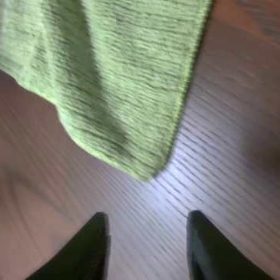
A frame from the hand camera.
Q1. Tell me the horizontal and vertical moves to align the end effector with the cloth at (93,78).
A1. Left by 36mm / up by 38mm

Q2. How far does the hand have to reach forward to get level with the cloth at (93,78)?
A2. 101mm

